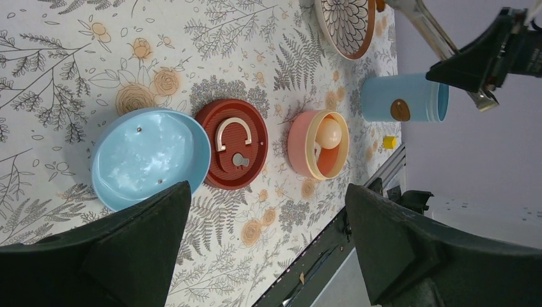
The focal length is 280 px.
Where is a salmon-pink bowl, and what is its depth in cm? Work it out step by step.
Position in the image: (303, 156)
Endpoints: (318, 110), (318, 179)
Span in the image = 179 - 110 = 69 px
Physical span: about 10.7 cm
Distance from the camera = focal length * physical span / span in the image = 280 * 10.7 / 69 = 43.4 cm
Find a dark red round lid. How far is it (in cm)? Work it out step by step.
Position in the image: (230, 119)
Endpoints: (227, 99), (241, 187)
Span in the image = sqrt((241 - 227)^2 + (187 - 99)^2) = 89 px
Physical span: about 11.4 cm
Distance from the camera = focal length * physical span / span in the image = 280 * 11.4 / 89 = 35.9 cm
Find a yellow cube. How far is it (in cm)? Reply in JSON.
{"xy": [390, 140], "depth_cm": 73.4}
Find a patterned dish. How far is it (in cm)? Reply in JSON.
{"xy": [345, 15], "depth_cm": 52.7}
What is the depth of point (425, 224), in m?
0.088
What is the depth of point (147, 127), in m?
0.260
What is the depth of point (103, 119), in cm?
25.3
